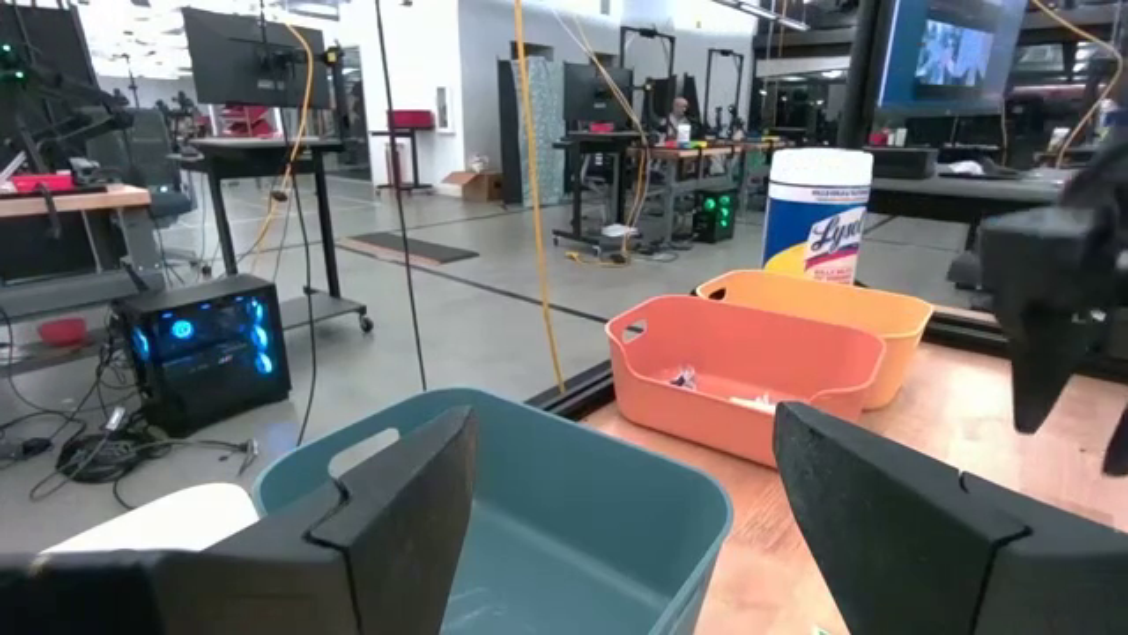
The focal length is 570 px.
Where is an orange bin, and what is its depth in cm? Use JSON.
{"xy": [758, 353], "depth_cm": 52.9}
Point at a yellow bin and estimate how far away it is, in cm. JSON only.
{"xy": [887, 314], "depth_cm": 55.7}
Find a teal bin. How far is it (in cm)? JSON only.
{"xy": [601, 521], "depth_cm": 31.3}
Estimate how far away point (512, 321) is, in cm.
263.8
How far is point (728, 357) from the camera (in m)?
0.544
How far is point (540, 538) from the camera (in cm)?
33.6
